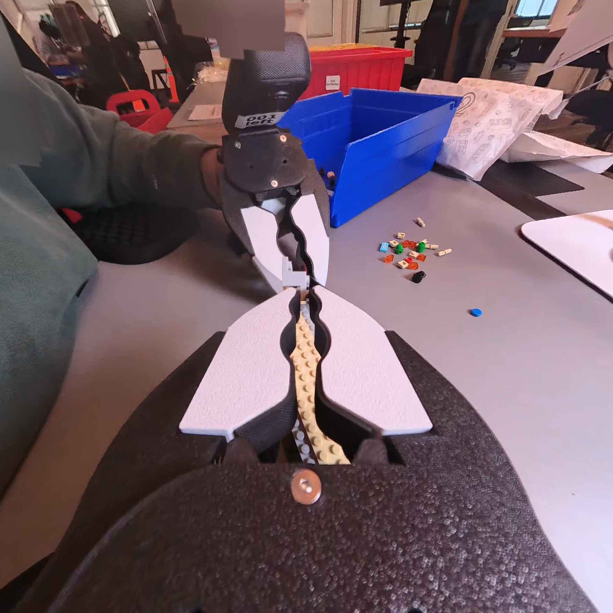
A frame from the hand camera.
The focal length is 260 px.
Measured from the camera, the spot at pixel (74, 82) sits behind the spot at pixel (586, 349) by 107.9 in.
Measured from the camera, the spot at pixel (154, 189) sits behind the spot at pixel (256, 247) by 4.3 in.
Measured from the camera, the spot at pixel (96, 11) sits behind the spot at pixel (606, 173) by 65.9 in.
